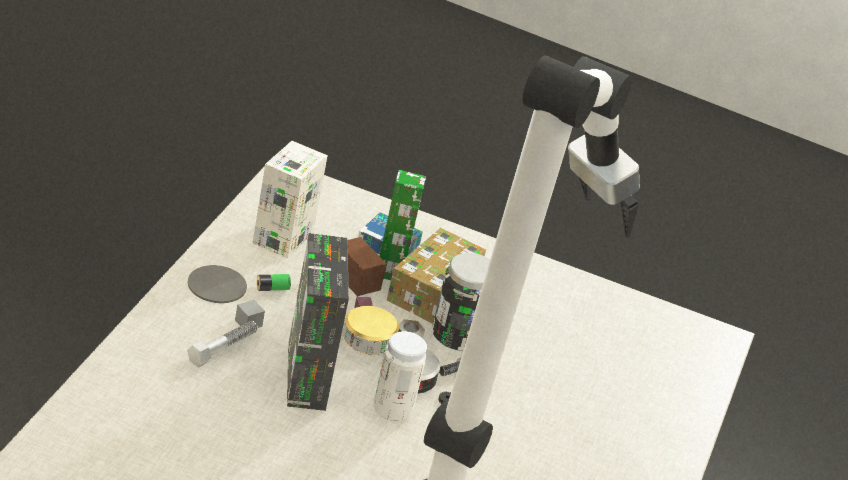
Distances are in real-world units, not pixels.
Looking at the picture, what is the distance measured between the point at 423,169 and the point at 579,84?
260.5 centimetres

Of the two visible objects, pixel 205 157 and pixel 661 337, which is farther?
pixel 205 157

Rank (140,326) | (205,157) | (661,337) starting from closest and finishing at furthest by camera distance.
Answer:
1. (140,326)
2. (661,337)
3. (205,157)

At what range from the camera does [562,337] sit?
2833mm

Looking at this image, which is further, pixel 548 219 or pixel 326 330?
pixel 548 219

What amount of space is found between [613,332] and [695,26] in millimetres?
2480

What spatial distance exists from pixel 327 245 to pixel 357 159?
2099mm

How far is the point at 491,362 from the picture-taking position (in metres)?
2.27

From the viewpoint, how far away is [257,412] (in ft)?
8.36

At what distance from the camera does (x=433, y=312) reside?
2.79 metres

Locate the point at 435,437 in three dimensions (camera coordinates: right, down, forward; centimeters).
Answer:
(1.5, 26.3, 233.7)

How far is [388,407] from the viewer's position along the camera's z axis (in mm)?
2569

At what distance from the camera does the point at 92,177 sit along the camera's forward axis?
4346 mm

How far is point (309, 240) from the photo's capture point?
2555 millimetres

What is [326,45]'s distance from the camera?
5109 mm

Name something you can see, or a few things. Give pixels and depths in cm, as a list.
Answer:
- bolt (218,344): 262.0 cm
- box (317,321): 248.0 cm

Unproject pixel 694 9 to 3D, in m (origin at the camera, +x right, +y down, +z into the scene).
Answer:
(0.793, -0.676, 5.149)

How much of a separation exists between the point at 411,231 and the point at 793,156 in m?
2.54
